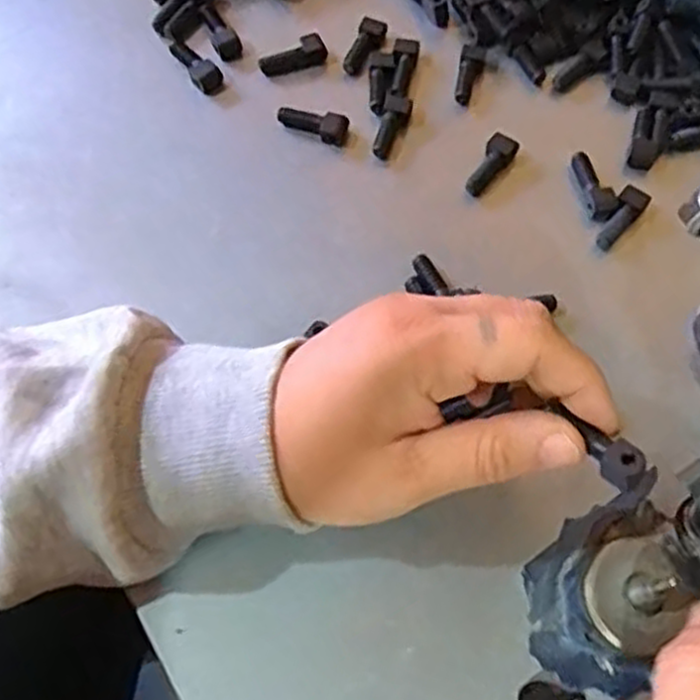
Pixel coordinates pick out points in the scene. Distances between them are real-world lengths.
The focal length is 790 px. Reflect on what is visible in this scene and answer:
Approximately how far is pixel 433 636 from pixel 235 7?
0.337 meters

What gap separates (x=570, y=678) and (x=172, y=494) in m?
0.156

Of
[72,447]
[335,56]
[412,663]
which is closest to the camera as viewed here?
[72,447]

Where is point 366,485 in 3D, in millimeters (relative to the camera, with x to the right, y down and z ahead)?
(6, 41, 243)

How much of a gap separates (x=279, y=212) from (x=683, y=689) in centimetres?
25.8

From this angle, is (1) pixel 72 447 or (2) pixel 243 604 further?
(2) pixel 243 604

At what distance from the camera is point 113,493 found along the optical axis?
25.4 centimetres

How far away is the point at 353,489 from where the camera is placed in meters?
0.245

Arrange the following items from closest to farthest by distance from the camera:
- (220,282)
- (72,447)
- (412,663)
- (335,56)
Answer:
(72,447) → (412,663) → (220,282) → (335,56)

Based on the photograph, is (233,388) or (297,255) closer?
(233,388)

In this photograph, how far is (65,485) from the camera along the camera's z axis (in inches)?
9.94

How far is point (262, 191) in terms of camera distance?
37.8cm

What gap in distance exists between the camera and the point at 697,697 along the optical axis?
218mm

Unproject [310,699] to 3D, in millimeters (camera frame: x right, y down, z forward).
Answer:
(-13, 125, 289)

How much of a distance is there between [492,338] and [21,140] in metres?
0.283

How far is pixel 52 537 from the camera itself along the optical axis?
26.9 centimetres

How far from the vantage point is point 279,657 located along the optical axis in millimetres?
294

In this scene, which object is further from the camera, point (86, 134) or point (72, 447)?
point (86, 134)

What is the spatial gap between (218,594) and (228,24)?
29.1cm

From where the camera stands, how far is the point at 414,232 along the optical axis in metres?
0.374

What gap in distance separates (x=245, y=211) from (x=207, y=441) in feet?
0.511

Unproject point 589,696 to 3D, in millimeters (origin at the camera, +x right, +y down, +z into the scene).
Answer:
(86, 123, 279)

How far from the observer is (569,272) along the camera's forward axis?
368mm
